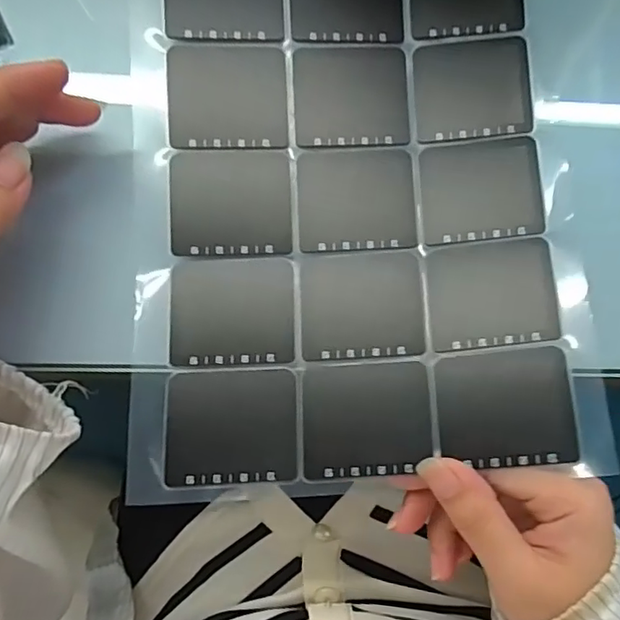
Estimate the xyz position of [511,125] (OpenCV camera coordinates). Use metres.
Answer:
(0.098, -0.088, 0.261)

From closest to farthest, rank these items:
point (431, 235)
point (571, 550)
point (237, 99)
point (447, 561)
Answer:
point (571, 550) → point (447, 561) → point (431, 235) → point (237, 99)

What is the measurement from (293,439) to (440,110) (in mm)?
174

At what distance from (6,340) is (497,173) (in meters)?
0.238

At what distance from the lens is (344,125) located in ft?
0.903

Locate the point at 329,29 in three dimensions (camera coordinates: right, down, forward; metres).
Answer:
(0.012, -0.135, 0.285)

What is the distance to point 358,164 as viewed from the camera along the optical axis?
0.271m

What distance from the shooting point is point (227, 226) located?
0.268 metres

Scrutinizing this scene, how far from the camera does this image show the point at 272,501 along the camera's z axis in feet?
1.108

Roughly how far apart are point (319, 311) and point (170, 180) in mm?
94

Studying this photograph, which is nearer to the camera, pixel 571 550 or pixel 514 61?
pixel 571 550

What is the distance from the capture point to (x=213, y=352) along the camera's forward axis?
0.816 ft

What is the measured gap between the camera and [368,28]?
28.5 cm

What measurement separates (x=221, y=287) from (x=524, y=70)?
0.180 m

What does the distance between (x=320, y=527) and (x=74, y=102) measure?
0.245 m

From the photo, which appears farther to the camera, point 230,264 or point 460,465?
point 230,264

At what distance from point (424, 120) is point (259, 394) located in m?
0.156

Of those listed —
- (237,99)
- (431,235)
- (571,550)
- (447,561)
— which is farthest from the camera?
(237,99)

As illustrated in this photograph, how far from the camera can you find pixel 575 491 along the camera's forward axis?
0.192 meters

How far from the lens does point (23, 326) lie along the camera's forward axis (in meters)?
0.264

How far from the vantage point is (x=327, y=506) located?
32.2 cm

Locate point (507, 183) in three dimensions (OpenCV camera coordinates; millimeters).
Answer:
(94, -59, 253)
